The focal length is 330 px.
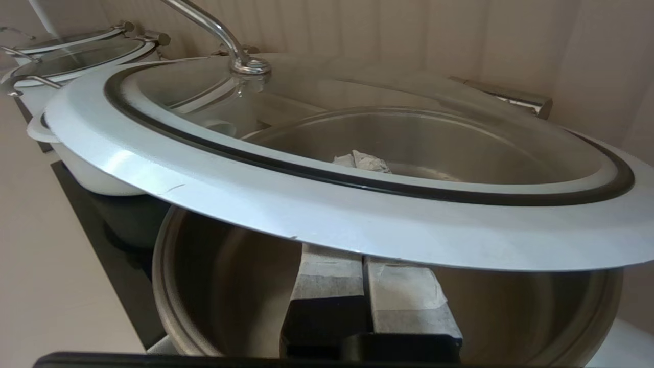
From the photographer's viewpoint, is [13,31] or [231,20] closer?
[231,20]

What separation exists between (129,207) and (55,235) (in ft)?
0.345

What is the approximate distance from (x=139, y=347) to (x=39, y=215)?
361mm

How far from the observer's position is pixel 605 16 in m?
0.271

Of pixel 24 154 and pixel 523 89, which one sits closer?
pixel 523 89

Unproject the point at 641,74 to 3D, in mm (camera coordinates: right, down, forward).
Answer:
(266, -93, 273)

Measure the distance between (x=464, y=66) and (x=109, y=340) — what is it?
0.477 metres

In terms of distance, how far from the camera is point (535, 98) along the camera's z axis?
1.096ft

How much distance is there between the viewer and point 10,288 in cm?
38.3

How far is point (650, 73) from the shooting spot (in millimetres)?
269

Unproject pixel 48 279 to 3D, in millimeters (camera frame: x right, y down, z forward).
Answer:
(-336, 114, 386)

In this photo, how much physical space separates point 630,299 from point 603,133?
0.507 feet

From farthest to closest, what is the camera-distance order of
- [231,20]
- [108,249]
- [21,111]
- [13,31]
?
[13,31]
[21,111]
[231,20]
[108,249]

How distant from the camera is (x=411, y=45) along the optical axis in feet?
1.380

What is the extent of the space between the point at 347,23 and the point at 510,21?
0.226m

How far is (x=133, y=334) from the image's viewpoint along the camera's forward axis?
0.309 m

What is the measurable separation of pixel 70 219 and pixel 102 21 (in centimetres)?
117.9

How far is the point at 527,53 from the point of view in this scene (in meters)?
0.330

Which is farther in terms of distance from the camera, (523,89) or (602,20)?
(523,89)

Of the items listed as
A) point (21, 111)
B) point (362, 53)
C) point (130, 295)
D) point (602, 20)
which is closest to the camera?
point (602, 20)

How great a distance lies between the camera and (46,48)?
953mm

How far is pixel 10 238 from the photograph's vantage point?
0.465 meters

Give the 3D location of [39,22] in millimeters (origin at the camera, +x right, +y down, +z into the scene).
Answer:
(-1076, -604, 1200)
